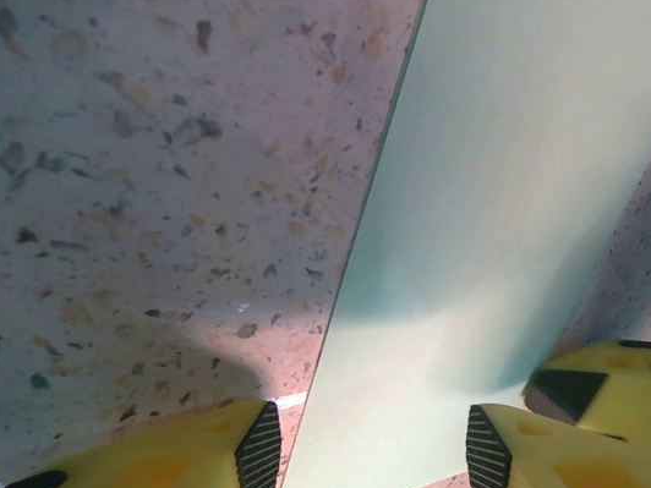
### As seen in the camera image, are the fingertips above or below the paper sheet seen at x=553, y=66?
below

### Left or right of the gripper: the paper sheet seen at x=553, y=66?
right

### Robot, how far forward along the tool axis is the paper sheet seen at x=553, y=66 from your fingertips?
0.037 m

